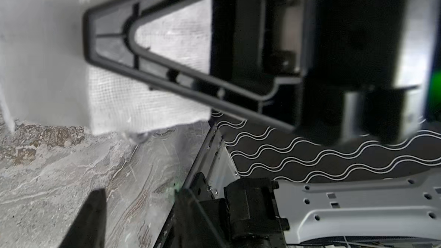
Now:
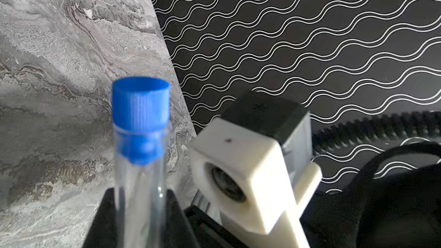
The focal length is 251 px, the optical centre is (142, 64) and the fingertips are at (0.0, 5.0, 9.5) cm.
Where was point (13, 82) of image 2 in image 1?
out of view
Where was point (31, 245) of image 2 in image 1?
[16, 207]
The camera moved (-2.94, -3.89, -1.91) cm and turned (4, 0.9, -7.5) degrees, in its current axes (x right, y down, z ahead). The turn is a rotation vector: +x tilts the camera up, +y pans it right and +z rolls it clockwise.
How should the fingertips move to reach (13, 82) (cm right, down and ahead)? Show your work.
In image 1: out of view, so can't triangulate
Estimated depth ≈ 27.6 cm
Right of the camera = (x - centre x) · depth / focal length = (13 - 142) · 27.6 / 251 = -14.2 cm
Down from the camera = (y - centre y) · depth / focal length = (82 - 64) · 27.6 / 251 = 2.0 cm
Offset = (right, down, depth) - fingertips = (-14.2, 2.0, 27.6) - (0.0, 5.0, 9.5) = (-14.2, -3.0, 18.1) cm
Between the fingers? no
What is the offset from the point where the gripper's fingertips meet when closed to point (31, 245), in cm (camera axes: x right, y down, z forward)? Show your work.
In image 1: (16, 207)
Lens distortion: small
Without the rotation = (16, 207) rotated by (-4, -0.9, 7.5) degrees = (-14, 213)
Disparity in x = -14 - 31 = -45 px
Pixels from centre = -14 - 142 = -156 px
Depth = (focal length · move right - pixels from centre · move ahead) / disparity = (251 · (-2.94) - (-156) · (-1.91)) / (-45) = (-737.94 - 297.96) / (-45) = -1035.9 / (-45) = 23.0 cm
Right of the camera ≈ -10.2 cm
Down from the camera ≈ 15.6 cm
Offset = (right, down, depth) - fingertips = (-10.2, 15.6, 23.0) - (0.0, 5.0, 9.5) = (-10.2, 10.6, 13.5) cm
Between the fingers? no
